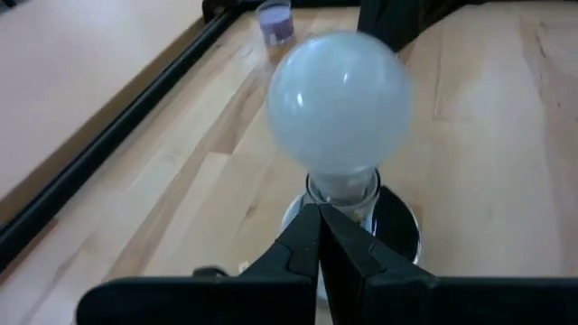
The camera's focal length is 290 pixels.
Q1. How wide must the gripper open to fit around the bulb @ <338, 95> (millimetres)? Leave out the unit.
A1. 56

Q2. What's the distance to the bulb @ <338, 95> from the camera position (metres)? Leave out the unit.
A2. 0.11

